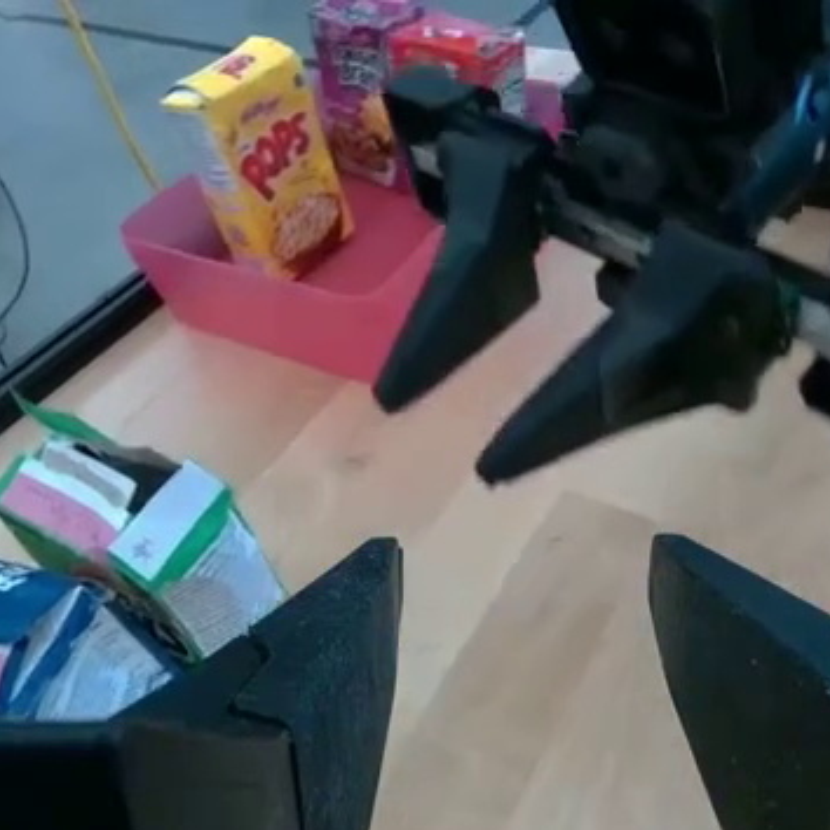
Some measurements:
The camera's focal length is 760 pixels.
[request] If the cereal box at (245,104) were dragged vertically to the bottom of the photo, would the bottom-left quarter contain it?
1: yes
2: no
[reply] 1
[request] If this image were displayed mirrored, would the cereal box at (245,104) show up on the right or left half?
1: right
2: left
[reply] 1
